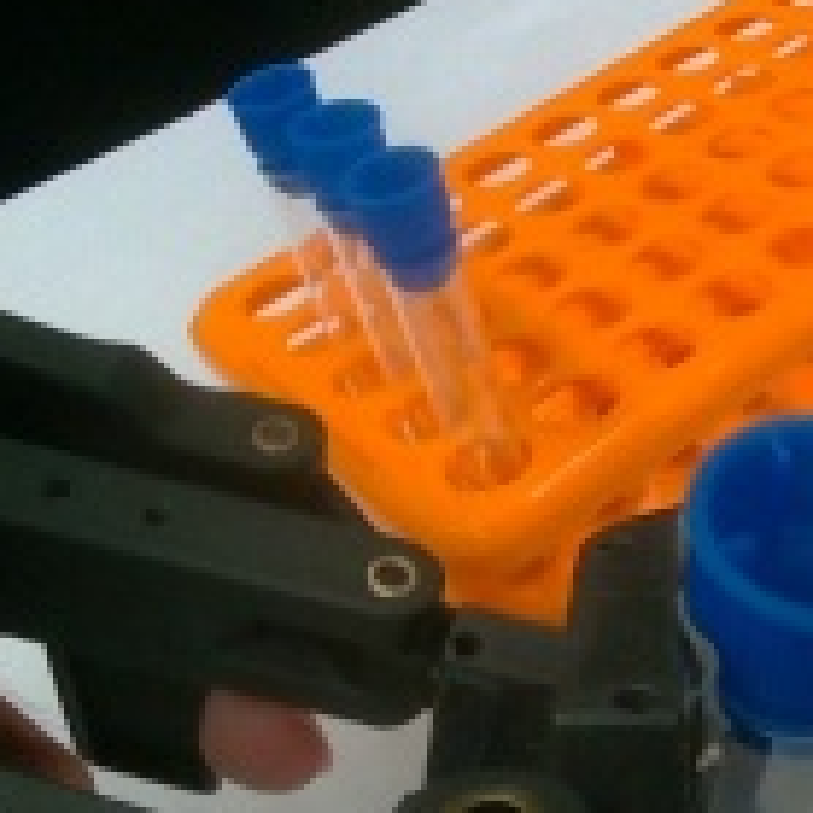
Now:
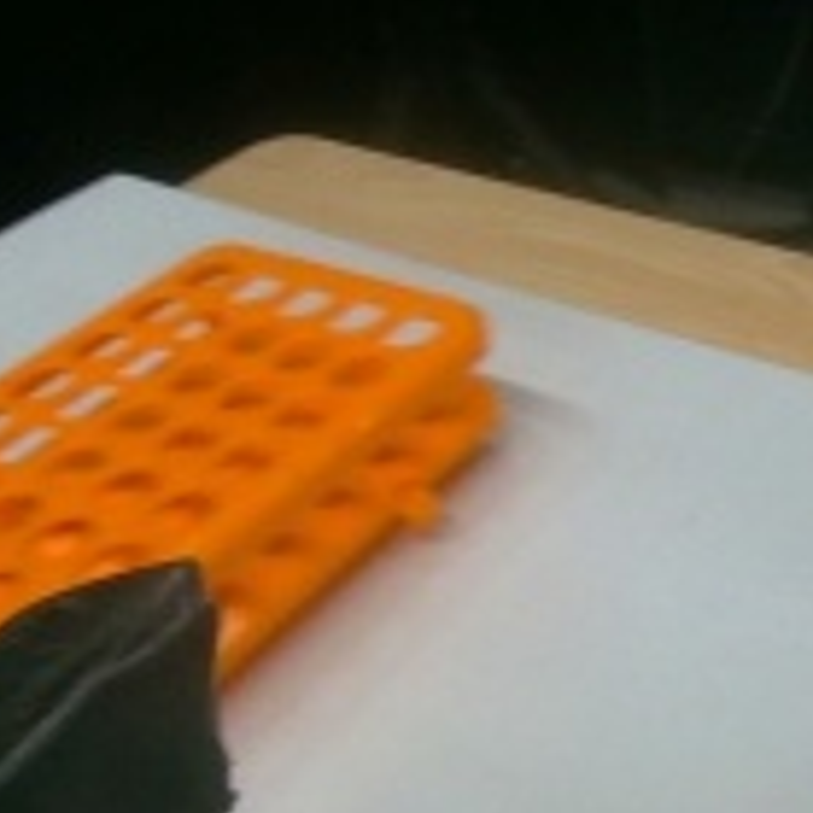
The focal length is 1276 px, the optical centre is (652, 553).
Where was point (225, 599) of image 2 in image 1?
out of view
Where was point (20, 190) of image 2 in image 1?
out of view
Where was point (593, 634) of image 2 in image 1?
out of view
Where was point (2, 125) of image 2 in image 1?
out of view
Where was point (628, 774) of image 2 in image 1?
out of view
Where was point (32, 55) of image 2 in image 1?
out of view
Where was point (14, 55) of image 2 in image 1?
out of view
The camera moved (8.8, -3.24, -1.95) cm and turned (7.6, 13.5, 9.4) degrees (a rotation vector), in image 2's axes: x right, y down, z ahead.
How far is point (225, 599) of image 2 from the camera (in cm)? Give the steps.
Same point in image 1: out of view, so can't triangulate
Depth by eye ≈ 33.5 cm
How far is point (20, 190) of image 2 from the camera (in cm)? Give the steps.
Same point in image 1: out of view, so can't triangulate
Depth by eye ≈ 118.8 cm
